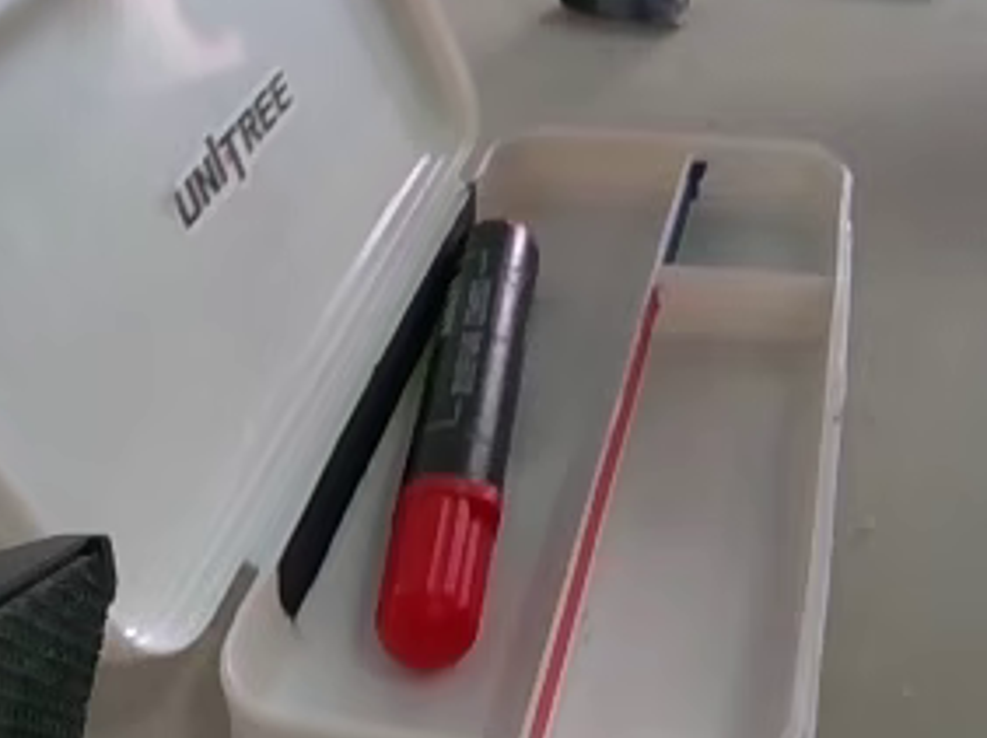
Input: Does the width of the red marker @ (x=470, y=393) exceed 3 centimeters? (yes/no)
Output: no
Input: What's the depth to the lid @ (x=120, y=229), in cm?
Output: 21.3 centimeters
